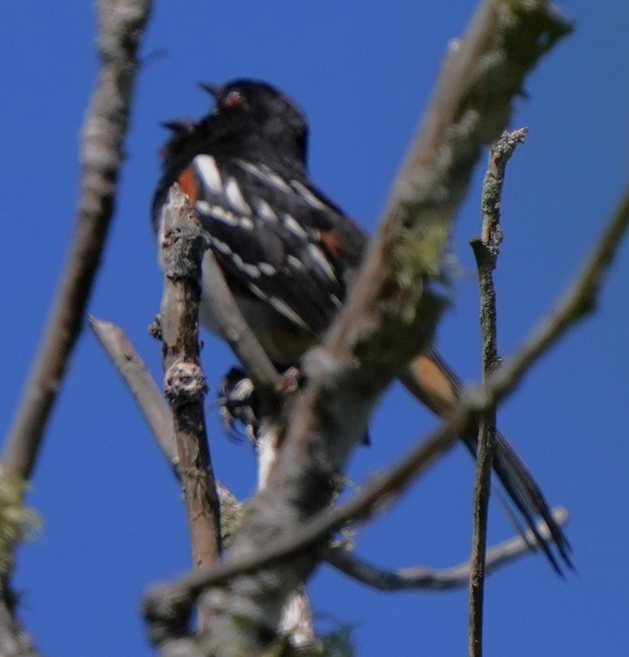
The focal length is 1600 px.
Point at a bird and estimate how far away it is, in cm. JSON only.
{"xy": [301, 255], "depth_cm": 52.3}
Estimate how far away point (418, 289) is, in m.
0.260
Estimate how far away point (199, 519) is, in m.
0.352
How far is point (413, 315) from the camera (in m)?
0.260
